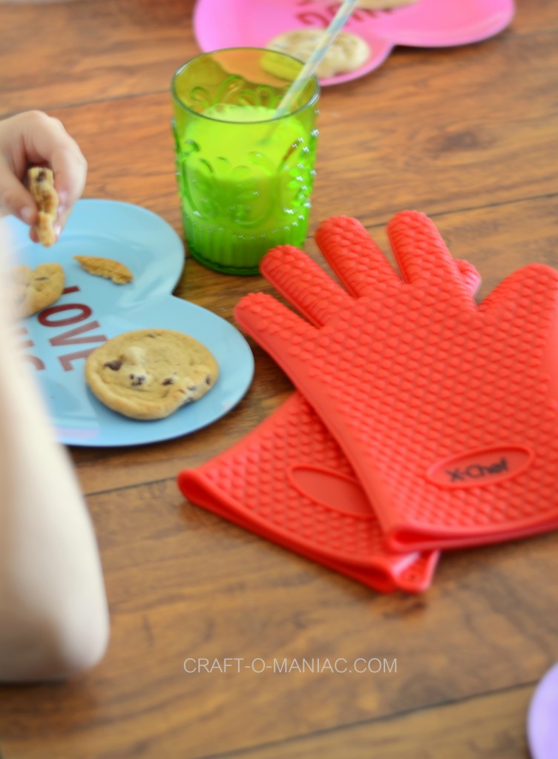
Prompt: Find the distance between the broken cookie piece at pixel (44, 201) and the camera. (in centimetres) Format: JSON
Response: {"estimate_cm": 69.7}

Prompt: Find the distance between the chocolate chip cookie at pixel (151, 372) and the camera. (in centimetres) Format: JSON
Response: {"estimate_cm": 68.6}

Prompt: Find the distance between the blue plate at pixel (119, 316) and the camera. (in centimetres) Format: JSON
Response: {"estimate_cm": 73.4}

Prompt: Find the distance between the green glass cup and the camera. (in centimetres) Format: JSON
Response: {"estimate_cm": 73.6}

